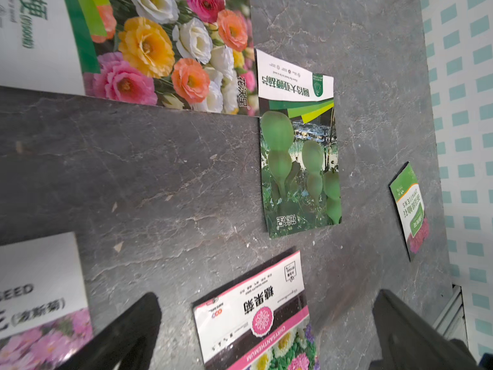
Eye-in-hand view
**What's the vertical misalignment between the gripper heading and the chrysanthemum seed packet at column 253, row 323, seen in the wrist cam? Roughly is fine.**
down by 4 inches

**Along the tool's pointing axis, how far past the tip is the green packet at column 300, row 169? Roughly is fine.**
6 inches

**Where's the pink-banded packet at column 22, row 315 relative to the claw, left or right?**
left

